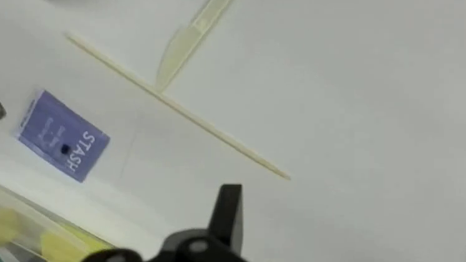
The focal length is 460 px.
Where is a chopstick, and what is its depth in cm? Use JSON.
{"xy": [187, 113], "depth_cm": 39.1}
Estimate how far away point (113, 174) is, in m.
0.436
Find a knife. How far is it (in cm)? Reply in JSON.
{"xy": [205, 21], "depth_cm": 35.2}
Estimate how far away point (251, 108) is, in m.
0.376
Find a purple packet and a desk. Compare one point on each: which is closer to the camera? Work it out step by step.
Purple packet: at (63, 136), depth ≈ 42.7 cm
Desk: at (373, 84), depth ≈ 34.5 cm
Comparison: 34.5 < 42.7
Answer: desk
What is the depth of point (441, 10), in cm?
31.2
